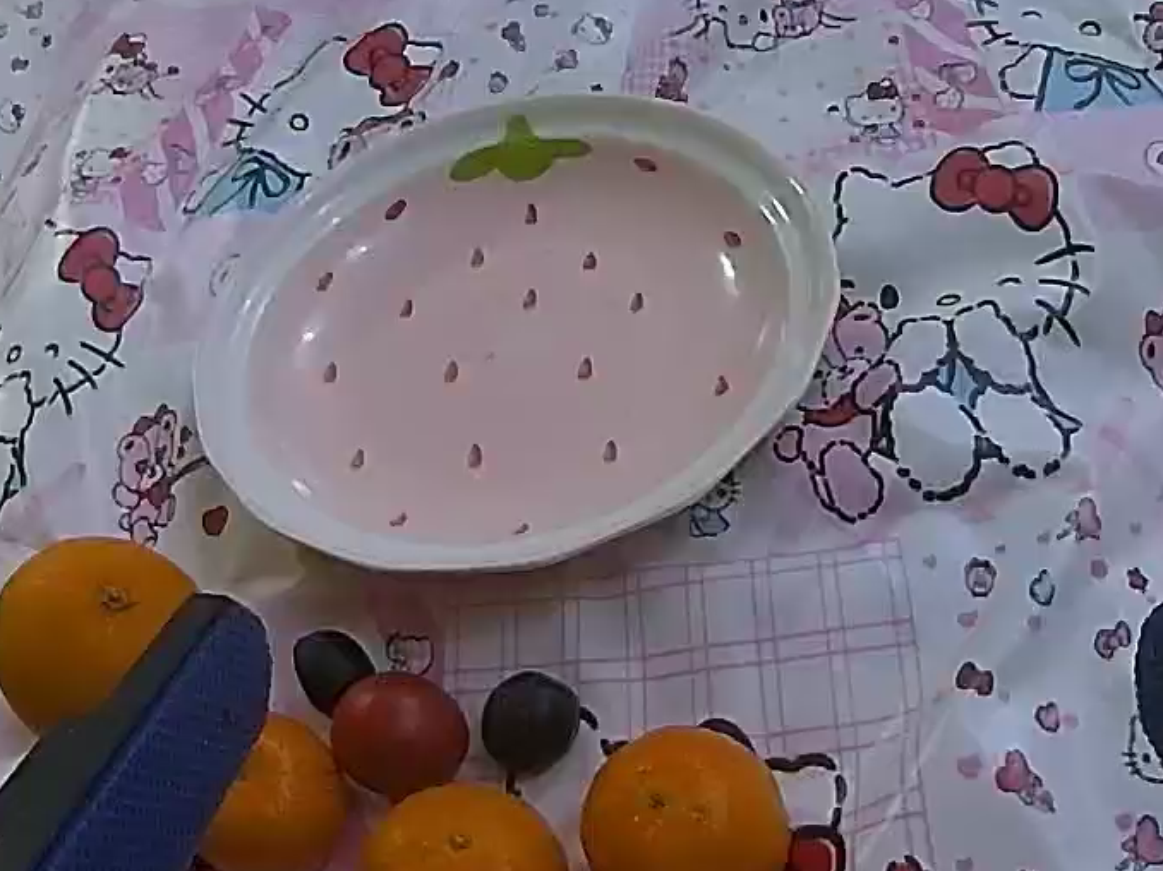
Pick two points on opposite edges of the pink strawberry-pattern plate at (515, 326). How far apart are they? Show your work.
True size: about 19.7 cm
Edges: (212, 462), (822, 204)
Size in the image = sqrt((822 - 212)^2 + (462 - 204)^2) = 662 px
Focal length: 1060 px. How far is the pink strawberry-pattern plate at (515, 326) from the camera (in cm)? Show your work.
Depth = focal length * true size / size in the image = 1060 * 19.7 / 662 = 31.5 cm
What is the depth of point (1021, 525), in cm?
24.9
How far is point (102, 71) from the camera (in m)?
0.45
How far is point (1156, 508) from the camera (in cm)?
25.0
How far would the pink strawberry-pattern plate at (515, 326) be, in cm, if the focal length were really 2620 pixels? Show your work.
Depth = focal length * true size / size in the image = 2620 * 19.7 / 662 = 78.0 cm
